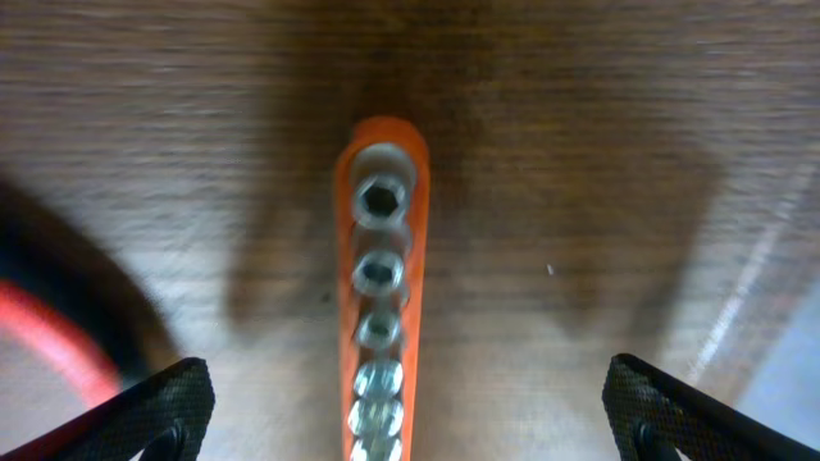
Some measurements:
Q1. My fingers need to get to the orange socket rail. Left or right, up or down, forward or back, by how much each (cm)? Leave out the unit. Count right and down and forward as positive.
A1. (-0.4, -5.3, -0.8)

